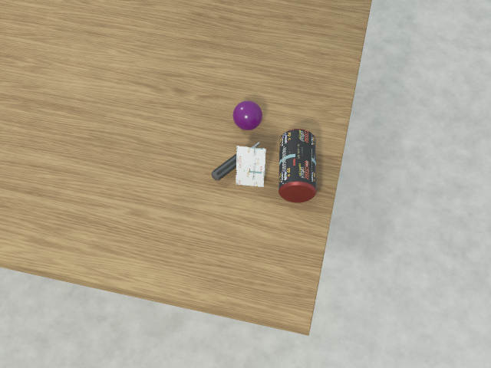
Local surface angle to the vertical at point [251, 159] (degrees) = 16
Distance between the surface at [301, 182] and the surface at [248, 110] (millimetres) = 190
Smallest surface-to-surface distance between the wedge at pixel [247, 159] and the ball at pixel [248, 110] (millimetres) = 87
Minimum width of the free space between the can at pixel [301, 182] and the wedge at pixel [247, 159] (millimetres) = 25
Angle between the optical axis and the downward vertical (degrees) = 33
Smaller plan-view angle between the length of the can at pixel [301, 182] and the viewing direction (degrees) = 3
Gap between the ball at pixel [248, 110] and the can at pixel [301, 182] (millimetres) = 57
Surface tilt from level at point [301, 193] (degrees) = 90
